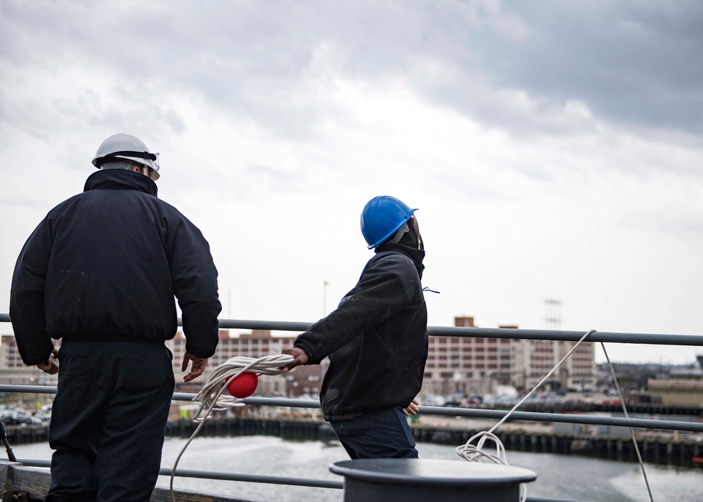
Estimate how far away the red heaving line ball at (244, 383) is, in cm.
218.8
